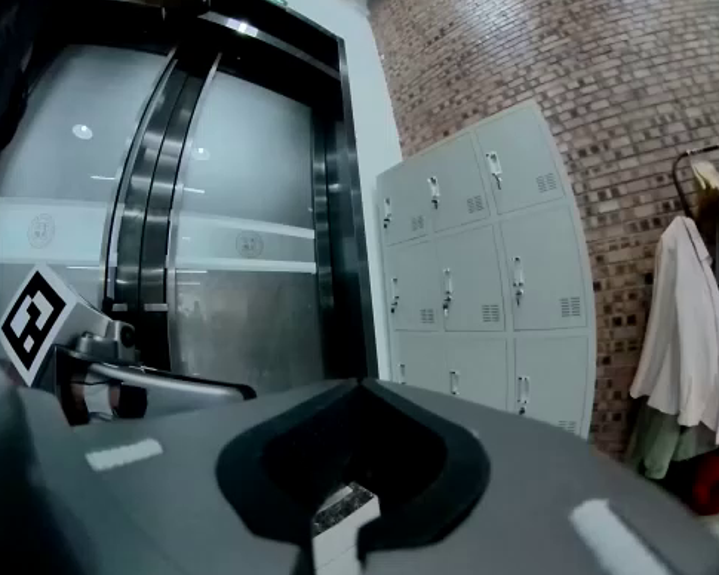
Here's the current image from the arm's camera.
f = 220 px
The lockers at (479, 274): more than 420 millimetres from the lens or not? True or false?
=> true
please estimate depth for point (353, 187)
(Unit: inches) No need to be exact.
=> I'd estimate 44 inches.
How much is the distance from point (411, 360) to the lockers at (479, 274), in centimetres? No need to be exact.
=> It comes to 53 centimetres.
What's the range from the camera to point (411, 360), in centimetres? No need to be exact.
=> Close to 107 centimetres.
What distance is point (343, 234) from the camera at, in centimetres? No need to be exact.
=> That's 117 centimetres.
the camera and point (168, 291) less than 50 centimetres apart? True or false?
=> false
